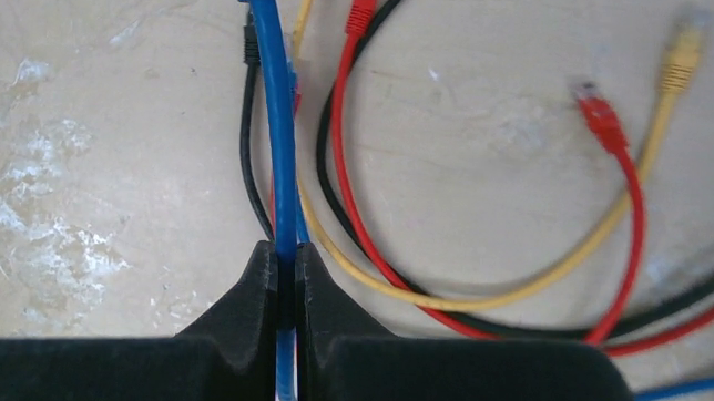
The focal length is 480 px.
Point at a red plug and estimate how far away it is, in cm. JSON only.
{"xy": [599, 111], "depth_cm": 25.8}
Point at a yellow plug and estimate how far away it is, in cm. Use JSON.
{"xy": [683, 52], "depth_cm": 25.5}
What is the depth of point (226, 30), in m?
0.295
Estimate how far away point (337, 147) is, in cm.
28.1
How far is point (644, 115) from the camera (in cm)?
26.6
